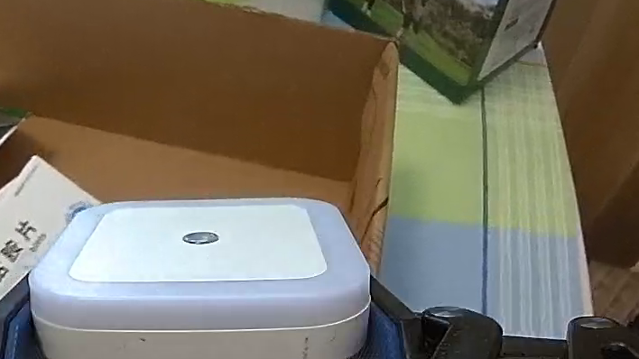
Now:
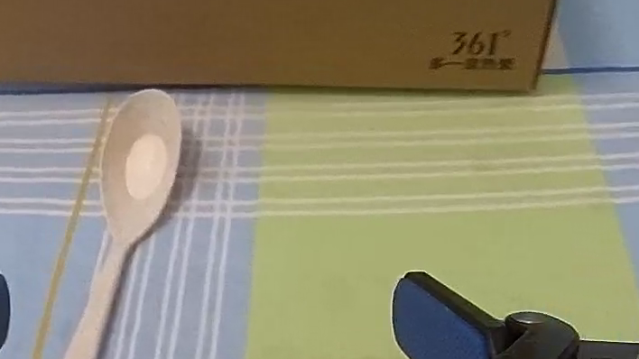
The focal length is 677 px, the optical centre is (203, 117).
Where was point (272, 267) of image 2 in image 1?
out of view
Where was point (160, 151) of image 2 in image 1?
out of view
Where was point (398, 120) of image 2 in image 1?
out of view
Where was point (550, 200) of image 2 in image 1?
out of view
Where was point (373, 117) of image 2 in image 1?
out of view
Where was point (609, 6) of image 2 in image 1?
out of view
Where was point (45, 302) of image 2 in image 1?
out of view
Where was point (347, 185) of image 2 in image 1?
out of view
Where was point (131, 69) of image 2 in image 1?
out of view
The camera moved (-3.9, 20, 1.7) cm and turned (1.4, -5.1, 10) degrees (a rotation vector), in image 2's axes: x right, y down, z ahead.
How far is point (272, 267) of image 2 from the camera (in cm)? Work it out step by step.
Match in image 1: out of view, so can't triangulate
Estimated depth ≈ 24.6 cm
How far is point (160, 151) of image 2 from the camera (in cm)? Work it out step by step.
Match in image 1: out of view, so can't triangulate
Estimated depth ≈ 28.4 cm
